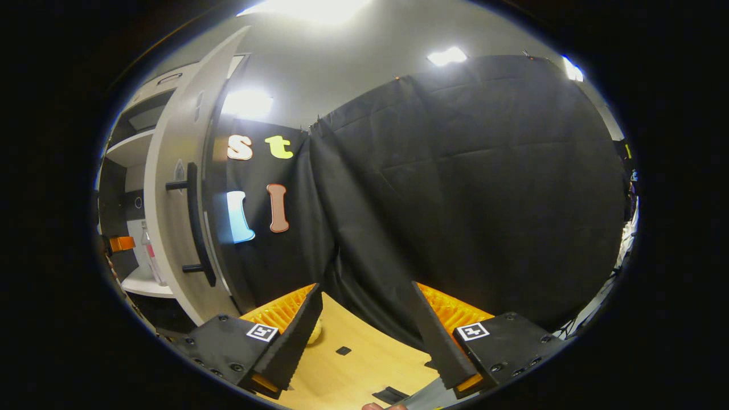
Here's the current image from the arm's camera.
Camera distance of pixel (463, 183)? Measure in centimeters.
64.9 centimeters
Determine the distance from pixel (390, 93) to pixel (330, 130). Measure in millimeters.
594 millimeters
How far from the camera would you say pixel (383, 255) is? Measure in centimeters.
98.6 centimeters
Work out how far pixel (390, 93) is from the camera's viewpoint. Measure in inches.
32.5 inches
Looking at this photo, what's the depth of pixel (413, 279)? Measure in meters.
0.872 meters
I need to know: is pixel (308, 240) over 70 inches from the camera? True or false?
false
